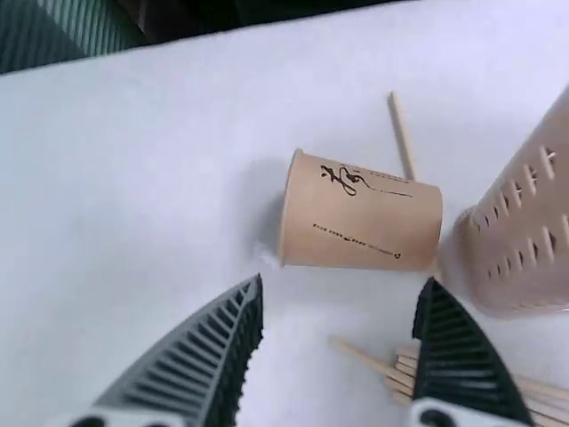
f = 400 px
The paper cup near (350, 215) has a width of 5.3 cm.
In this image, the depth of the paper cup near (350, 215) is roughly 20.2 cm.
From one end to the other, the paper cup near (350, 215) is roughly 8.2 cm.
